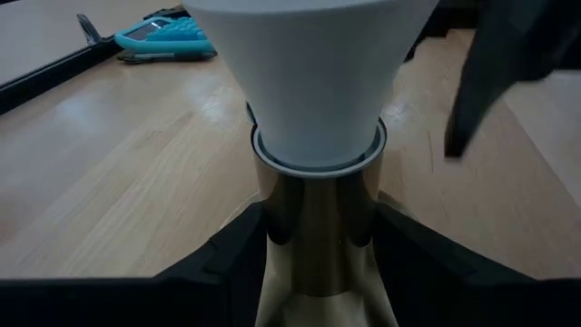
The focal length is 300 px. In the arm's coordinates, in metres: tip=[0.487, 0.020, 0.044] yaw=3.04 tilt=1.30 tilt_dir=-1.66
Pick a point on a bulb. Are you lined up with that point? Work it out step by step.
Bulb: at (312, 82)
Spot straight below the gripper: (320, 283)
Gap right in the picture ~ -0.003 m
Gap up in the picture ~ -0.023 m (measured parallel to the ground, though from here the point appears above the landing spot)
Picture right, in the arm's axes = (cos(yaw), sin(yaw)) = (cos(3.04), sin(3.04)) = (-0.995, 0.101)
Picture up, in the arm's axes = (-sin(yaw), cos(yaw)) = (-0.101, -0.995)
Move = gap right * picture right + gap up * picture up = -0.003 * (-0.995, 0.101) + (-0.023) * (-0.101, -0.995) = (0.005, 0.023) m
New position = tip + move = (0.487, 0.020) + (0.005, 0.023) = (0.492, 0.043) m
Length of the move = sqrt(0.005**2 + 0.023**2) = 0.024 m
Lined up (within 0.02 m)? 0.024 >= 0.02, so no
